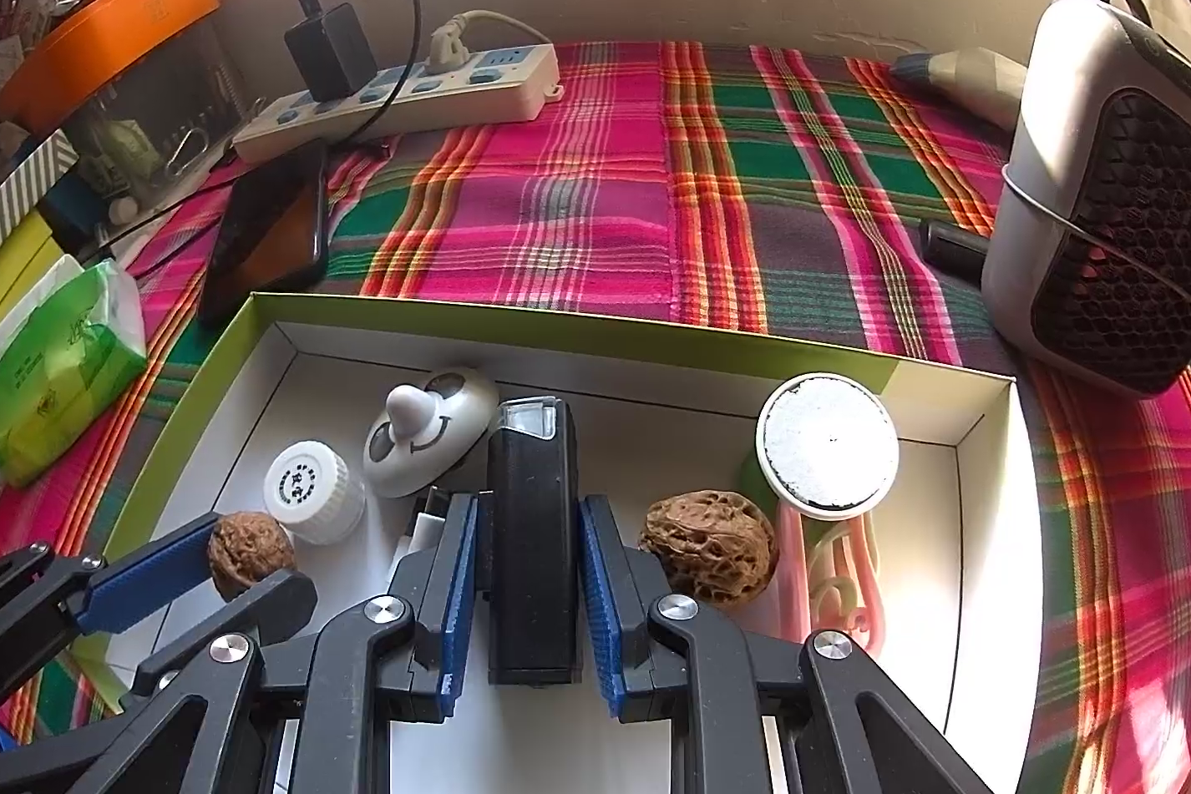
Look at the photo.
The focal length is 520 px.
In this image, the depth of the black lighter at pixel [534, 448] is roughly 0.116 m.
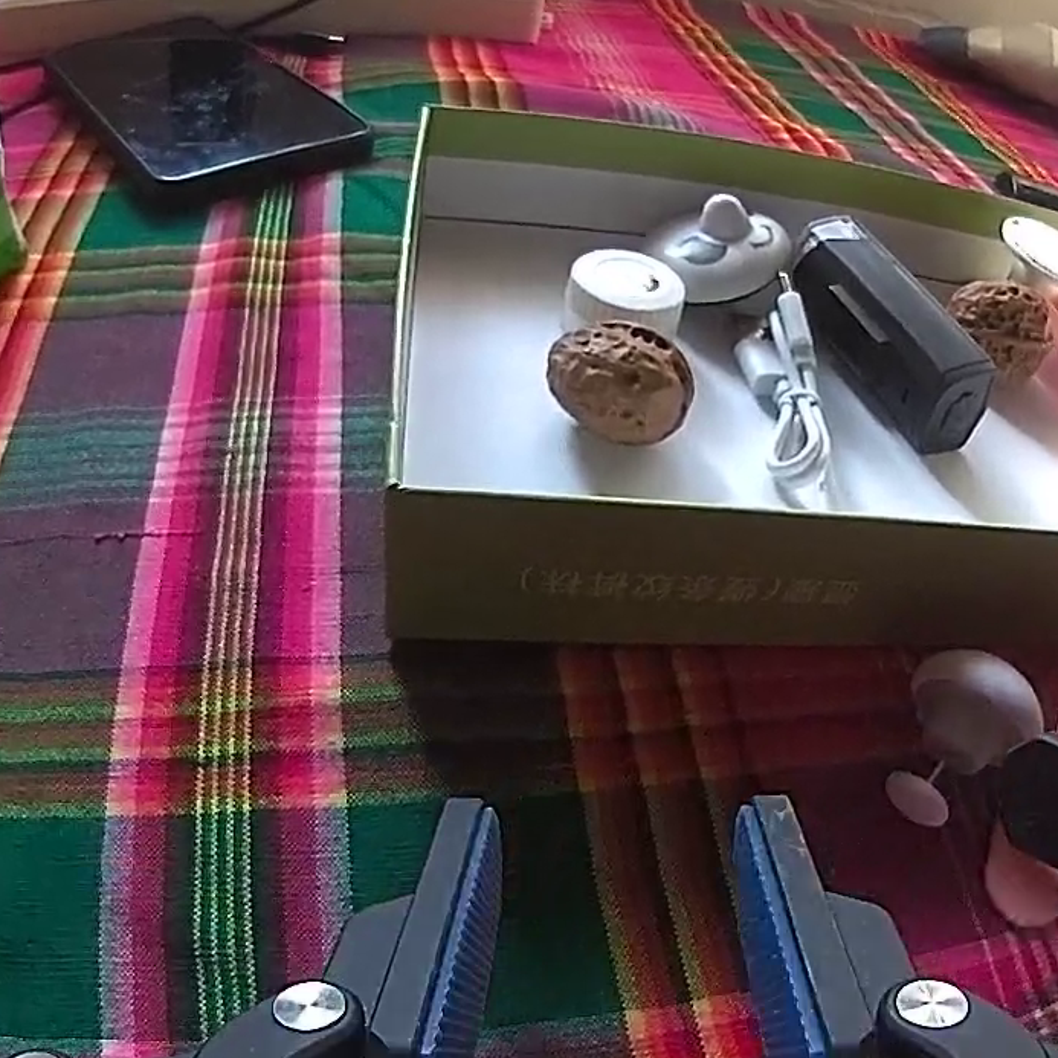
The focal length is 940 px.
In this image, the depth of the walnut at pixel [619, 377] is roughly 0.178 m.
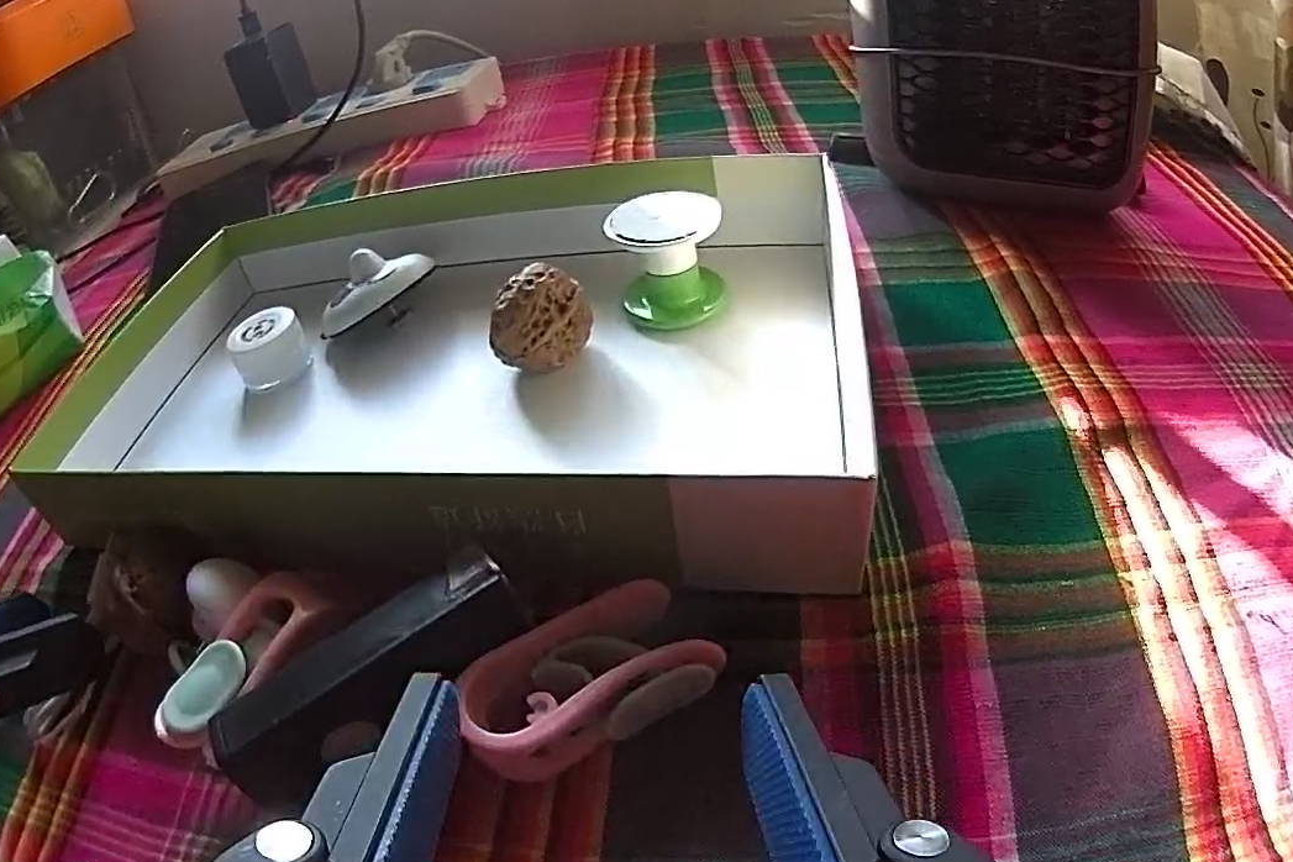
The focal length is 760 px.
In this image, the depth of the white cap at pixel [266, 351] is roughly 0.234 m.
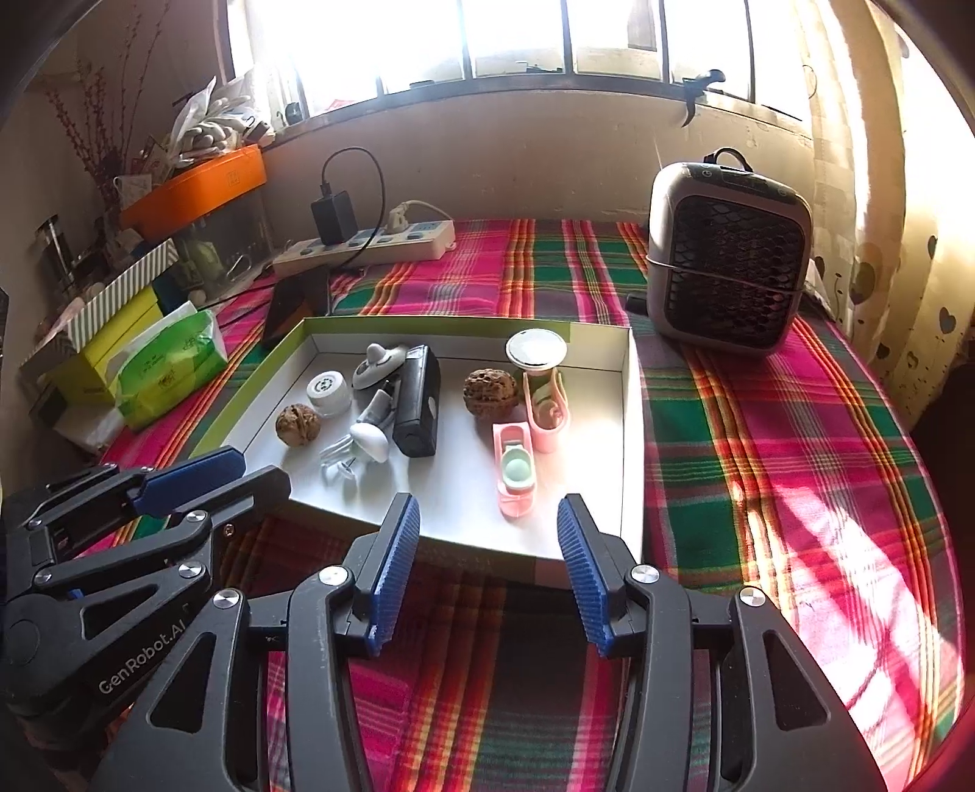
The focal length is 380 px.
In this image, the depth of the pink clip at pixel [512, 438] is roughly 0.186 m.
